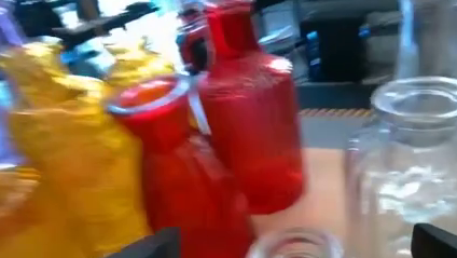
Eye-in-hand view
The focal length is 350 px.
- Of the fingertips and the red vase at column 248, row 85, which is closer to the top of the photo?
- the red vase at column 248, row 85
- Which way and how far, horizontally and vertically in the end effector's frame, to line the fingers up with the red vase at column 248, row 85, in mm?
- 20 mm left / 37 mm up
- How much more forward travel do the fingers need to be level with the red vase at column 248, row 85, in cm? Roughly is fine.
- 10 cm
